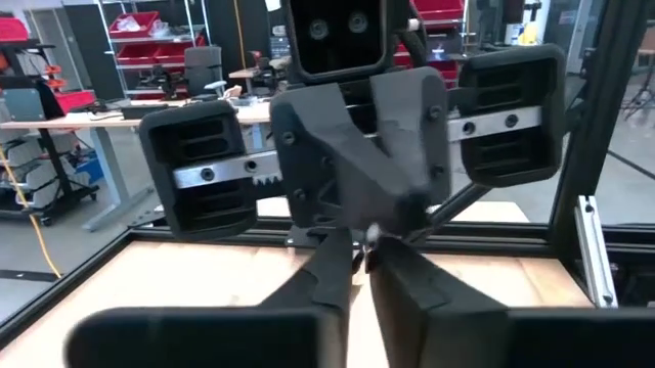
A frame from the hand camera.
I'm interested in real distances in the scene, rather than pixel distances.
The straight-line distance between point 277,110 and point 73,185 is 3295 millimetres.
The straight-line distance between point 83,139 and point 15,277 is 1591 millimetres.
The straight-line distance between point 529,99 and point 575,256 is 435 millimetres.
